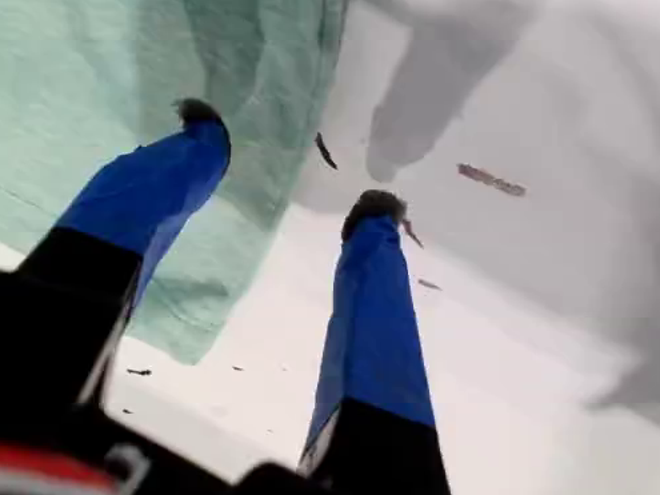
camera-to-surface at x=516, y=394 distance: 20.9 cm.
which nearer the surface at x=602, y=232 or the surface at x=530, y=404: The surface at x=602, y=232.
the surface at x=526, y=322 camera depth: 19.2 cm.
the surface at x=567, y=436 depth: 21.2 cm.
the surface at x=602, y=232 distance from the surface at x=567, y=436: 8.0 cm.
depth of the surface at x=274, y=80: 17.2 cm.
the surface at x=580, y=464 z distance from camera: 21.6 cm.
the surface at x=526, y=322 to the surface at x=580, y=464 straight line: 6.2 cm.
